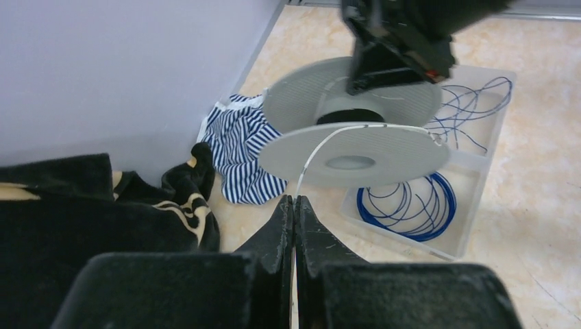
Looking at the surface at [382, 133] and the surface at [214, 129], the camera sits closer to the surface at [382, 133].
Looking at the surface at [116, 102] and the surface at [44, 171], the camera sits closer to the surface at [44, 171].
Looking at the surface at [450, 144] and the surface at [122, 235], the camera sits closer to the surface at [122, 235].
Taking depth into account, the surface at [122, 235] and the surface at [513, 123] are 0.593 m apart.
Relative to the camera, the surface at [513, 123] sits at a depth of 0.457 m.
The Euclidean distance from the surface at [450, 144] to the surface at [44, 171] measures 0.575 m.
